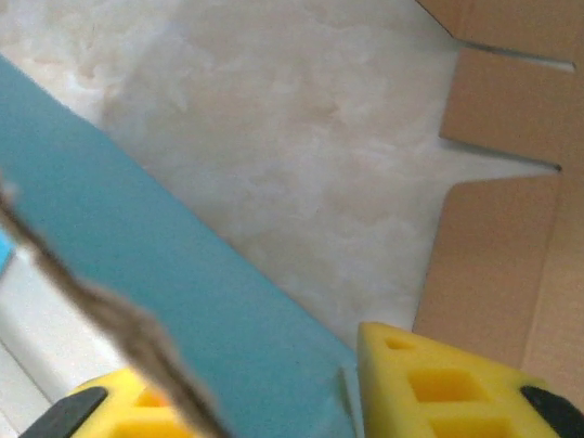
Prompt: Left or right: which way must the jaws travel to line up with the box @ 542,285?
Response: Right.

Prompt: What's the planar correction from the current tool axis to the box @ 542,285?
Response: 95 millimeters right; 43 millimeters down.

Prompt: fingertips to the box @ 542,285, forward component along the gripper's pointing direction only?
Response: 71 millimeters forward.

